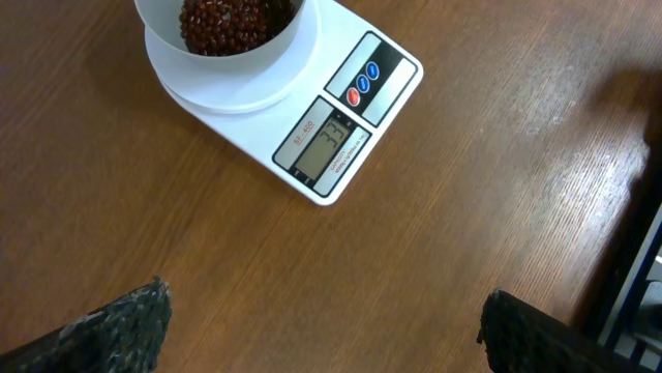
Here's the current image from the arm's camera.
how far is the scale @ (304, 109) off the gripper centerline, left or right? In inches, please.
About 0.9 inches to the left.
Robot self-check: advance 20 inches in gripper direction; still short of the scale? Write 1 for yes and 0 for no.
0
